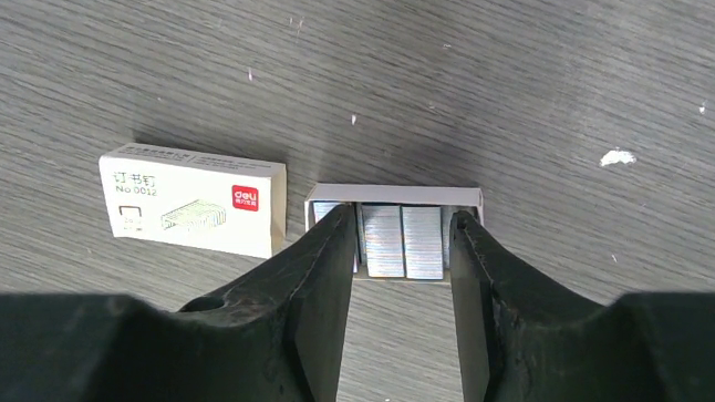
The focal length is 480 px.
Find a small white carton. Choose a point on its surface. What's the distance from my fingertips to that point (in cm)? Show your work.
Where the fingertips would meet: at (400, 218), depth ≈ 14.9 cm
Small white carton: at (190, 198), depth ≈ 15.1 cm
Forward = object depth - fingertip depth = 15.1 - 14.9 = 0.2 cm
Right of the fingertips ≈ -6.6 cm
Down from the fingertips ≈ -0.6 cm
Distance = √(forward² + right² + down²) = √(0.2² + (-6.6)² + (-0.6)²) = 6.6 cm
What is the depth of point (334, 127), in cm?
15.4
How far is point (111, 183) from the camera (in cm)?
15.0
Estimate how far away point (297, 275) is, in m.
0.09
